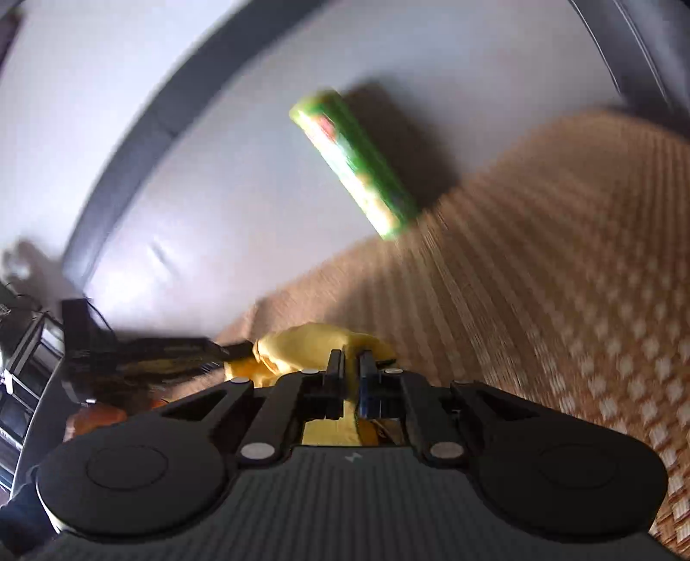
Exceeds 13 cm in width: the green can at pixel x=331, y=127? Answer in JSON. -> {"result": false}
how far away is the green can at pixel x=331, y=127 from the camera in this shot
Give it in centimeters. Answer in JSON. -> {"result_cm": 37.5}
